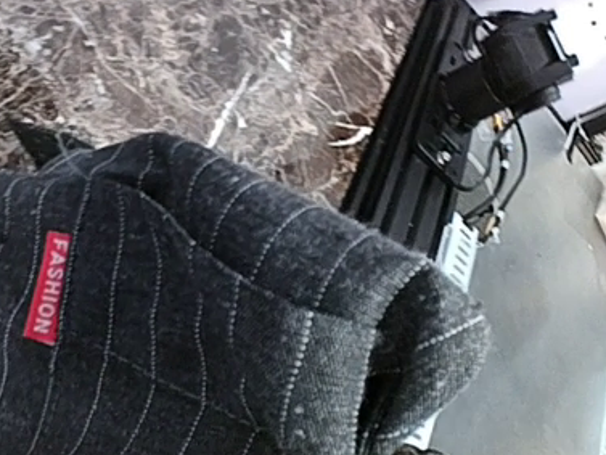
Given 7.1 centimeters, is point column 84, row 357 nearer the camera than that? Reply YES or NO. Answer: NO
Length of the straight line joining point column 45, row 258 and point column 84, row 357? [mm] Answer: about 39 millimeters
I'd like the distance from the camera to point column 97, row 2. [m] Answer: about 0.340 meters
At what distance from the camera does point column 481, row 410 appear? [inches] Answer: about 18.5 inches
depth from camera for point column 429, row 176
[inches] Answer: about 20.3 inches
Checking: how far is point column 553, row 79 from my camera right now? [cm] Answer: about 44.9 centimeters
